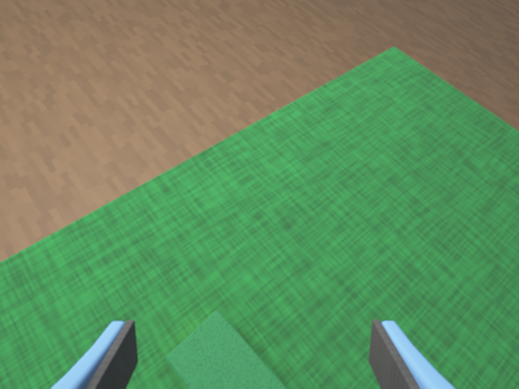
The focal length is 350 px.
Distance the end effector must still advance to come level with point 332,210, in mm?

304 mm forward.

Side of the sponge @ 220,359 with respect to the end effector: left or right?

I'm going with left.

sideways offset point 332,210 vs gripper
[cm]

Around 9.0 cm right.

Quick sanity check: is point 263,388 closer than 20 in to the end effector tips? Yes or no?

Yes

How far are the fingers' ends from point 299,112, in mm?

423 mm.

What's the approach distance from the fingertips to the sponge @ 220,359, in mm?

About 163 mm along the axis.

